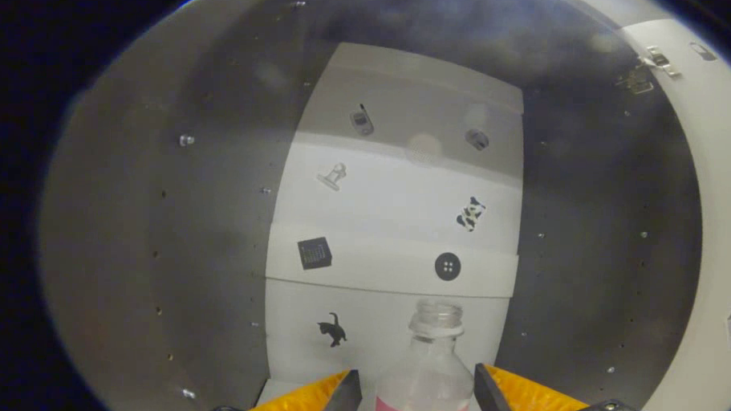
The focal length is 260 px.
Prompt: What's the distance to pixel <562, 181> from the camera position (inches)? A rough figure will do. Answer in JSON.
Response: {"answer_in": 11}

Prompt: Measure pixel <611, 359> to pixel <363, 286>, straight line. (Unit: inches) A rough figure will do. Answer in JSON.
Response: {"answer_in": 12}

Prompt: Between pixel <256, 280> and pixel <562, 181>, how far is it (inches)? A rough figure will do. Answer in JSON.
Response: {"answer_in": 16}

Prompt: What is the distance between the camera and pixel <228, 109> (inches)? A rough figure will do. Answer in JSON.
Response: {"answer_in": 6}

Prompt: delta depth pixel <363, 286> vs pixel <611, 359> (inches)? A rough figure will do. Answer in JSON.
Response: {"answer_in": 8}

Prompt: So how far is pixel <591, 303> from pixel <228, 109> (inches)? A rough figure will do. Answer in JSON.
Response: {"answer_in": 16}

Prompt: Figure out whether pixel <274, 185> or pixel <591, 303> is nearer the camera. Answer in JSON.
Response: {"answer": "pixel <591, 303>"}

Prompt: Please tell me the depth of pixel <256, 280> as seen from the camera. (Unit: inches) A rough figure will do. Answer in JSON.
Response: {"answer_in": 10}

